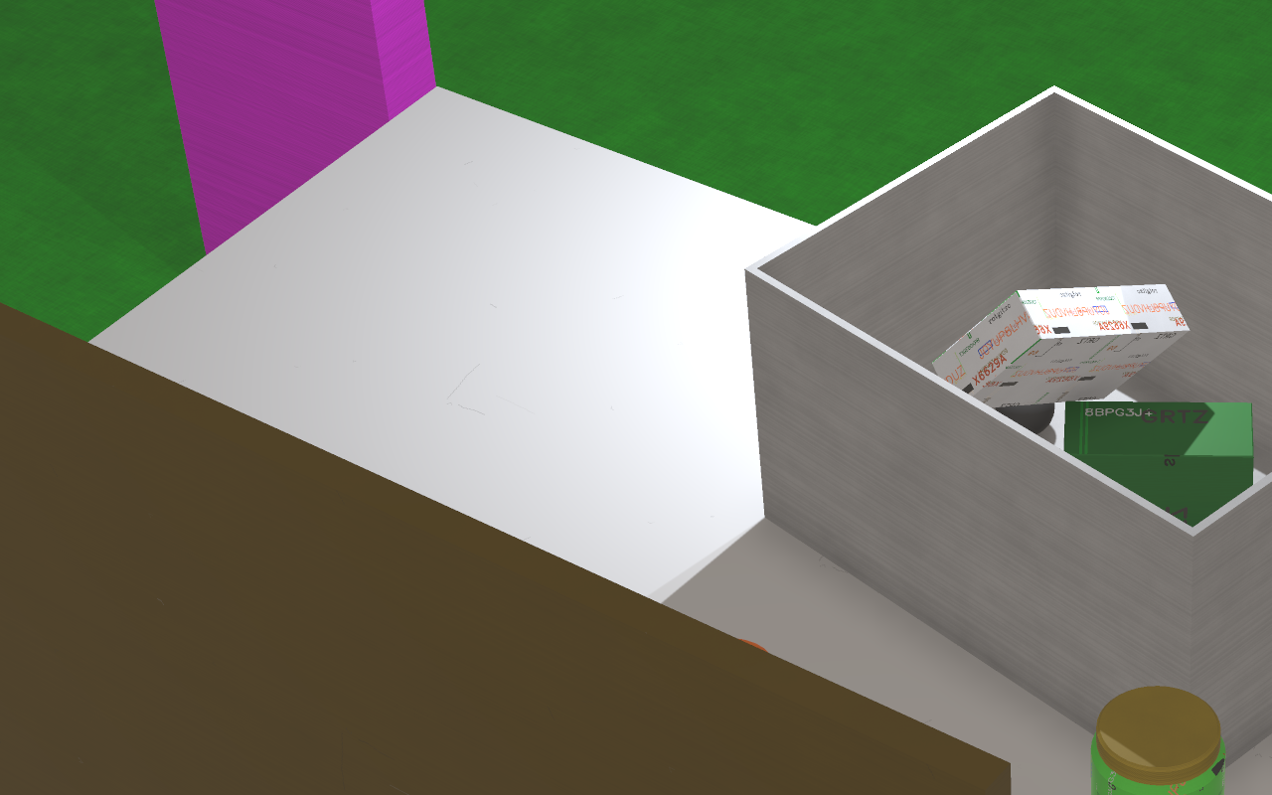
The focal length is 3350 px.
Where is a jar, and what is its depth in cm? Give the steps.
Location: (1158, 745)
Edge pixels: (1092, 740), (1222, 740)
Apparent span = 1222 − 1092 = 130 px
Actual span ≈ 7.6 cm
Depth = focal length × actual span / apparent span = 3350 × 7.6 / 130 = 195.8 cm
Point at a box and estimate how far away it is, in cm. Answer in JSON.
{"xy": [1167, 450], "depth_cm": 228.3}
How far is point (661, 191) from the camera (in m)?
2.723
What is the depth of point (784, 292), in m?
2.231
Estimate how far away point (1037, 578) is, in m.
2.156
